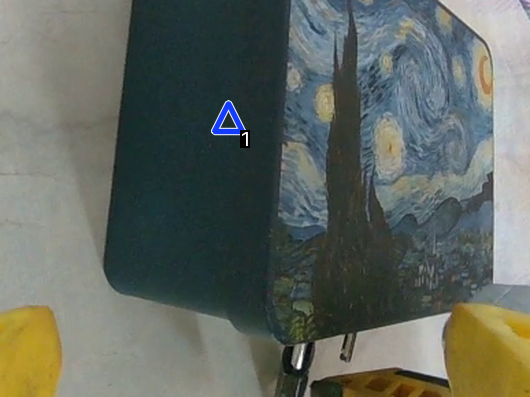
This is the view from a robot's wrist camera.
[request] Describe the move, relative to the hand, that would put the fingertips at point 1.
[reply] 0.6 cm to the left, 0.8 cm up, 7.3 cm forward.
